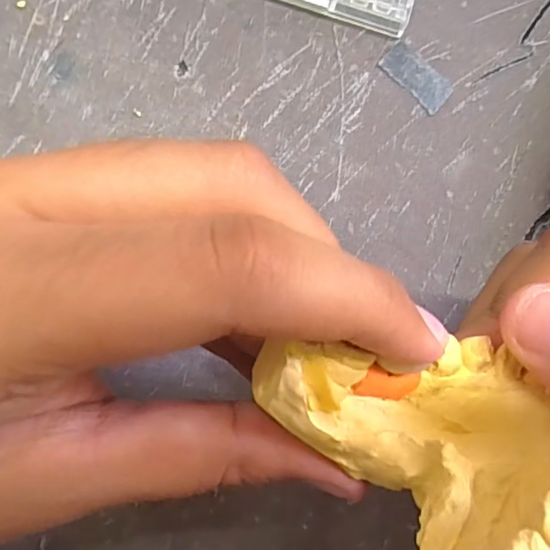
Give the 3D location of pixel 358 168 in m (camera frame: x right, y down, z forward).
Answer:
(0.025, -0.032, 0.161)

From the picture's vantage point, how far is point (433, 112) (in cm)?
16.2

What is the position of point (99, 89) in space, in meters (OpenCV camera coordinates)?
(-0.052, -0.055, 0.156)

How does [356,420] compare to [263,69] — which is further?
[263,69]

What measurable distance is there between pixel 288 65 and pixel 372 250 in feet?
0.20

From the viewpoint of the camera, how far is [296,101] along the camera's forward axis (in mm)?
160

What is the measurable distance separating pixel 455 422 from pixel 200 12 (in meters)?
0.13

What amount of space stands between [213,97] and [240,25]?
2.3cm

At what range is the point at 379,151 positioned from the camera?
162 mm

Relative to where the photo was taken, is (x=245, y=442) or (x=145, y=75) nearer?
(x=245, y=442)

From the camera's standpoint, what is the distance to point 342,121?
0.527 ft

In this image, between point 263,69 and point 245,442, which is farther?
point 263,69

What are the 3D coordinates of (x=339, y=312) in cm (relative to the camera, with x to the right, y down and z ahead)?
(0.9, 0.5, 7.3)

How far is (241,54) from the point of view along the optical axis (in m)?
0.16

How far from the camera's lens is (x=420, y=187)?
163 millimetres

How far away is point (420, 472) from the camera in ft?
0.29

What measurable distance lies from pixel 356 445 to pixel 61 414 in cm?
5.0

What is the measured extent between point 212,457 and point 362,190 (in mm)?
97

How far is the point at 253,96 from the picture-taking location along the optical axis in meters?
0.16

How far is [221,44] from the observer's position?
15.9 cm

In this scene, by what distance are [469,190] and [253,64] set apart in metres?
0.08
